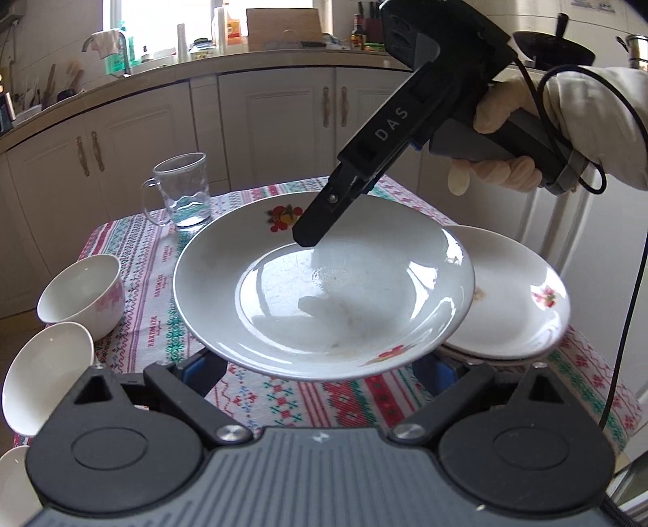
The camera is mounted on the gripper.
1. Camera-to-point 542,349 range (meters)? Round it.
0.18 meters
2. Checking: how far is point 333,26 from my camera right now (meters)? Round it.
1.10 meters
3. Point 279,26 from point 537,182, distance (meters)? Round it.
1.40 meters
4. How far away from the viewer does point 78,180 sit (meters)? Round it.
0.75 meters
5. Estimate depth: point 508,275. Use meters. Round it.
0.28 meters
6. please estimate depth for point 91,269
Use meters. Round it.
0.27 meters
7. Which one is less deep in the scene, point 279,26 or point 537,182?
point 537,182
